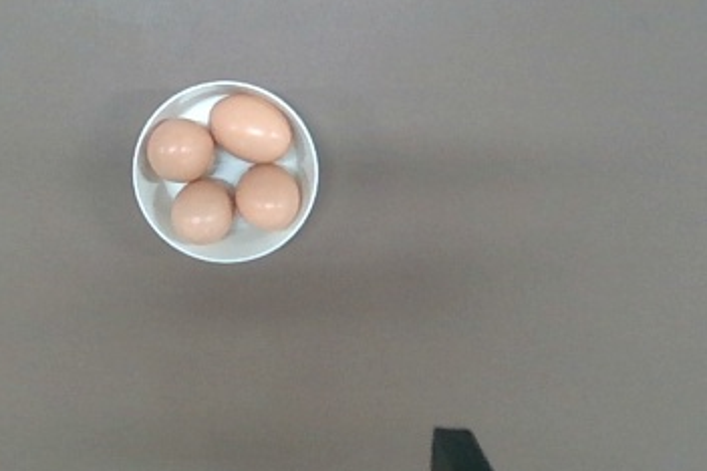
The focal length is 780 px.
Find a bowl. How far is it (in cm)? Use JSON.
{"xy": [244, 244], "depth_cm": 51.6}
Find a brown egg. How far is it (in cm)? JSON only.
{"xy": [266, 190], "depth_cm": 50.4}
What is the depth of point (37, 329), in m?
0.57
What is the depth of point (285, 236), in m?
0.51
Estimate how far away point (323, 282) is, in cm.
56.5
